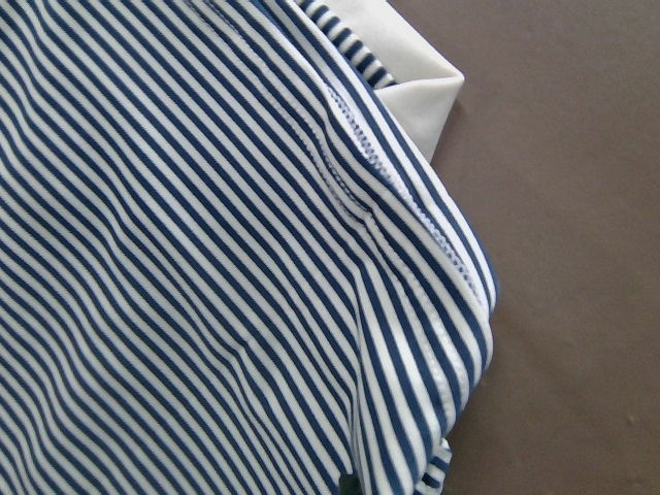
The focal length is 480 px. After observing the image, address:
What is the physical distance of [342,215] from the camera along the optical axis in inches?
6.85

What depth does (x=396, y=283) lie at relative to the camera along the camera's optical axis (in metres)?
0.16

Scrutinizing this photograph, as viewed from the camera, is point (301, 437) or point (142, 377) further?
point (142, 377)

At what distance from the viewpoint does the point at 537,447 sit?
0.18 metres

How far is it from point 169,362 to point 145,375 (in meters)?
0.01

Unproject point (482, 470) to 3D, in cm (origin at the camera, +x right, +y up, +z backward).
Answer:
(5.8, -8.6, -18.2)

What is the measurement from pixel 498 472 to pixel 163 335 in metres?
0.14

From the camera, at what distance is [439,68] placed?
18.5cm

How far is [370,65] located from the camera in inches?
7.36

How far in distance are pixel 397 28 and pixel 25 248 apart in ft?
0.58

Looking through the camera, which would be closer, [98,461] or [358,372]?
[358,372]

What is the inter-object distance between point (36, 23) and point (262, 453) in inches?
7.66

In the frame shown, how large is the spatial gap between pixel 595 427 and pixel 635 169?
0.325 feet

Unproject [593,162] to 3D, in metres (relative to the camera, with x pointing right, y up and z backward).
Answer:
(0.100, 0.032, -0.182)

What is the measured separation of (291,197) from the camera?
0.18m

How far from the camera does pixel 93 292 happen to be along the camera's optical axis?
0.645 feet

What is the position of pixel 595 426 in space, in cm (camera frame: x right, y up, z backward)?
(10.0, -6.8, -17.9)

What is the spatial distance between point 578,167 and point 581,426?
98 mm

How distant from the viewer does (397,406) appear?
0.474ft

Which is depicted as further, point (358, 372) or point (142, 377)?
point (142, 377)

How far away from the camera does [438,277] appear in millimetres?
152
